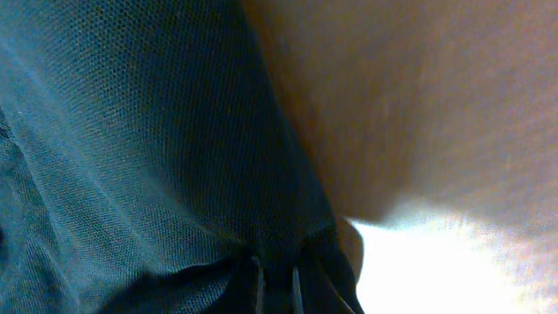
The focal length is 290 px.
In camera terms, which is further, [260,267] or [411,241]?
[411,241]

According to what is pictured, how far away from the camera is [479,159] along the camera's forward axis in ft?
0.298

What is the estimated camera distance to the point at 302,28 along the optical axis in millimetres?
95

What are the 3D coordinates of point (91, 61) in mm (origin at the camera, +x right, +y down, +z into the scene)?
(-50, -25, 75)

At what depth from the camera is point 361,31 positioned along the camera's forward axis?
9.1 cm

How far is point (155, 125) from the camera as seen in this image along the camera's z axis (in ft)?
0.260

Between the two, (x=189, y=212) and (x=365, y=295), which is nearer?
(x=189, y=212)

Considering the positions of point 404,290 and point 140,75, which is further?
point 404,290

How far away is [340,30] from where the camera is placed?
92 millimetres

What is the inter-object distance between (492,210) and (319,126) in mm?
63

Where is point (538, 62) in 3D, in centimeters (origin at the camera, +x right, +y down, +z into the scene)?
(7.3, -2.7, 8.1)

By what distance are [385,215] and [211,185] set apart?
0.206ft

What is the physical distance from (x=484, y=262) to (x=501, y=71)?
0.208 feet

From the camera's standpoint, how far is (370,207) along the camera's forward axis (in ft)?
0.342

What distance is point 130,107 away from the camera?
0.078m

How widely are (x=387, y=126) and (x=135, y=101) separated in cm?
7.8

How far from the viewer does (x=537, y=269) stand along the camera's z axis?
9.4 cm

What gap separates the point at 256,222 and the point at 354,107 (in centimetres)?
5.0

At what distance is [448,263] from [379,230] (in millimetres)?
26

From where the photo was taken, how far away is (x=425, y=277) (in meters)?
0.105

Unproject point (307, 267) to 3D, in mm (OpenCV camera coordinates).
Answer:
(7, 28, 72)
